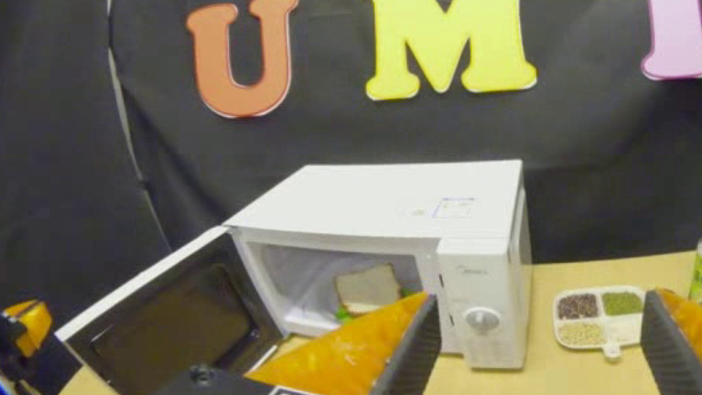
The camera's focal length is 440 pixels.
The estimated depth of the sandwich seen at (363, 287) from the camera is 69.9 centimetres.
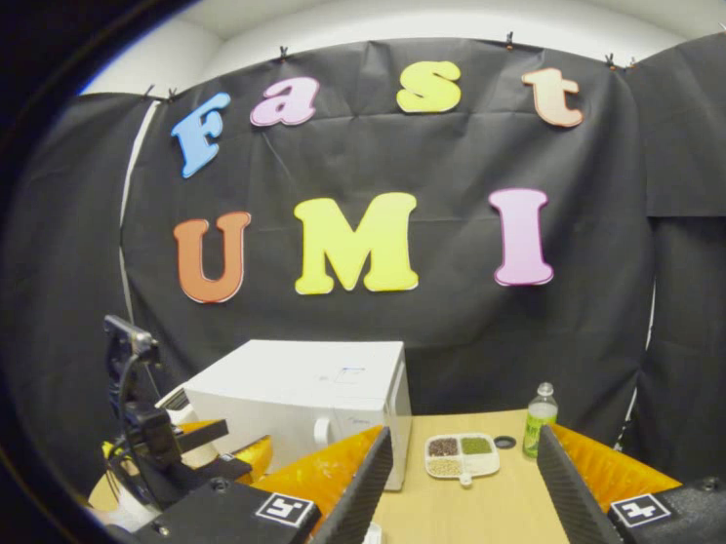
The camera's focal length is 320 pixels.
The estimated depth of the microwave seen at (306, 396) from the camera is 48.9 centimetres.
